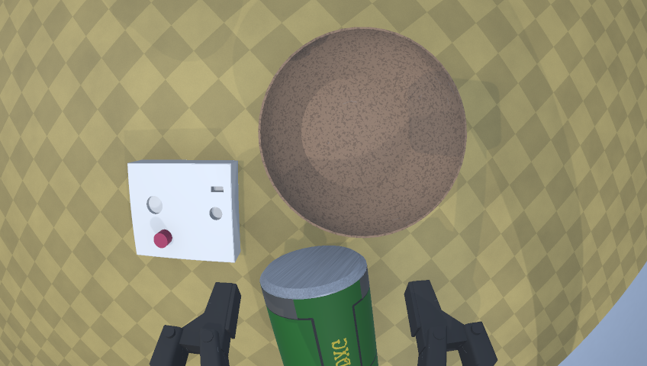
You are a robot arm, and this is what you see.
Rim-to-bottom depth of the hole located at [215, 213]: 0.6 centimeters
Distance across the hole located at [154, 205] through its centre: 1.4 centimeters
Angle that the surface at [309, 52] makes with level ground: 73 deg
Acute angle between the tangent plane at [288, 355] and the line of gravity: 42 deg
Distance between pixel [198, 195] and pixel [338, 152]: 10.5 centimeters
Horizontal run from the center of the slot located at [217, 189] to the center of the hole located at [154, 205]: 5.3 centimeters
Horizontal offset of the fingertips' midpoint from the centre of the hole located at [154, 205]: 12.1 centimeters
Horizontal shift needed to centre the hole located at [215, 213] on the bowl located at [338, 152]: 11.7 centimeters
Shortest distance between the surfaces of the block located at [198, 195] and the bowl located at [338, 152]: 3.1 centimeters
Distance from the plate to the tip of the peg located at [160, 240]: 0.9 centimeters
